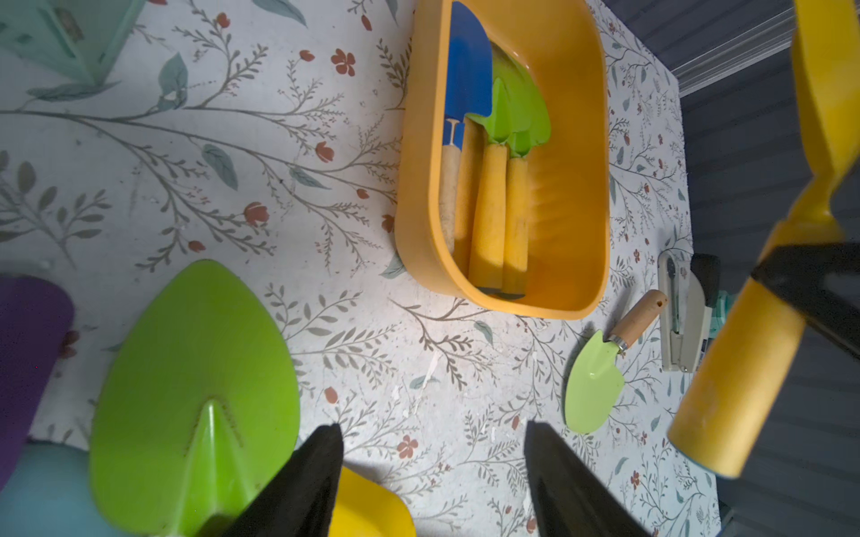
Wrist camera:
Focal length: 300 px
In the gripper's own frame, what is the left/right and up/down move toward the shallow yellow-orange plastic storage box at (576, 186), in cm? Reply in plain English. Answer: The sideways and vertical offset from the gripper's axis to the shallow yellow-orange plastic storage box at (576, 186) is 12.6 cm to the right and 3.0 cm up.
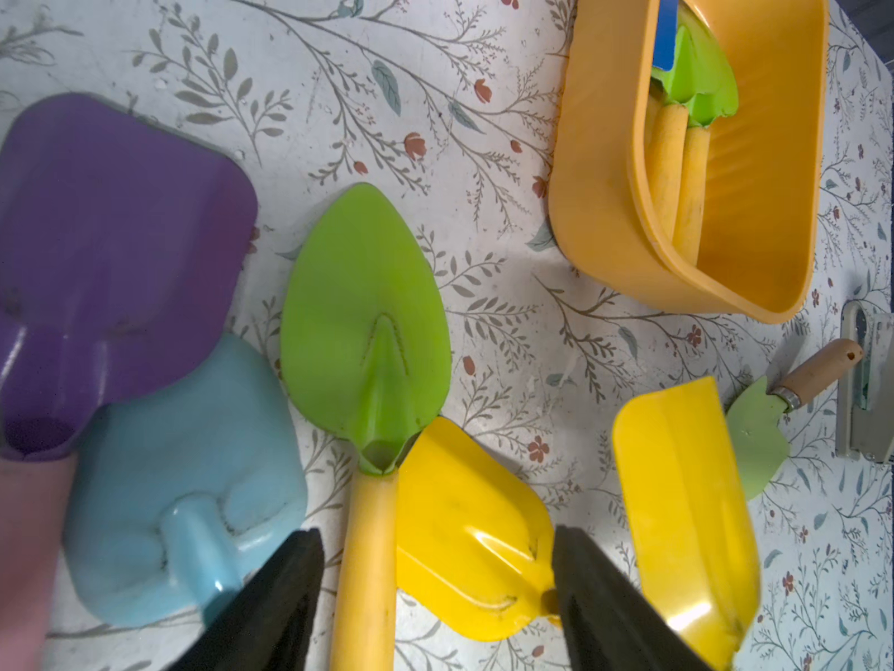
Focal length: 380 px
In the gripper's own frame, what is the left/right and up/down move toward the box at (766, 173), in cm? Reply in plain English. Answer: The sideways and vertical offset from the gripper's axis to the box at (766, 173) is 22.1 cm to the right and 6.5 cm up.
